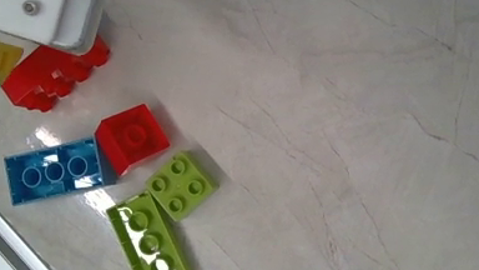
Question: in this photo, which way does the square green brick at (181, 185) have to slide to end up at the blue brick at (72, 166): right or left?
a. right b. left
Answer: b.

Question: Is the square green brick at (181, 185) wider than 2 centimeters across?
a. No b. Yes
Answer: b.

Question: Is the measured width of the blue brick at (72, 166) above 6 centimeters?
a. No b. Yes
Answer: a.

